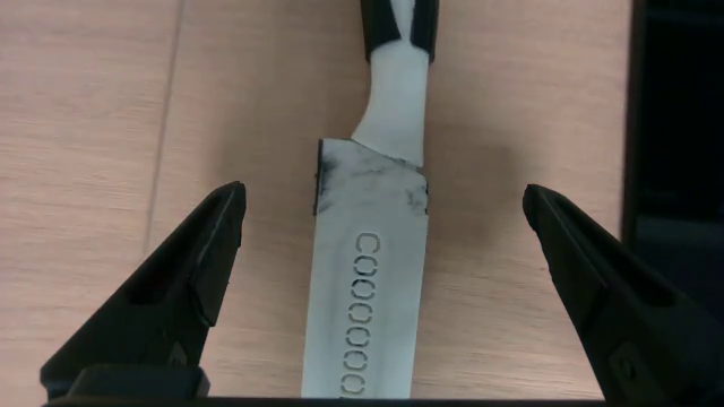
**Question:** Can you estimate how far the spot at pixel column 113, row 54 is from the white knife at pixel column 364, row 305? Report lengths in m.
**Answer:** Roughly 0.156 m in a straight line.

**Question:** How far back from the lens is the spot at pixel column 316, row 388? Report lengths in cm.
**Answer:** The spot at pixel column 316, row 388 sits about 14.3 cm away.

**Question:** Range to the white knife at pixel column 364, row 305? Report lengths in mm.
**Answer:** Its depth is about 143 mm.

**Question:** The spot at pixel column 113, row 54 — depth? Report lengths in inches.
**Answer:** I'd estimate 6.5 in.

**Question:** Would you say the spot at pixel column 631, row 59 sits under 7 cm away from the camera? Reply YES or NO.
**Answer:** NO.

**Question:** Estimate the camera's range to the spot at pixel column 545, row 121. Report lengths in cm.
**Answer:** 16.9 cm or so.

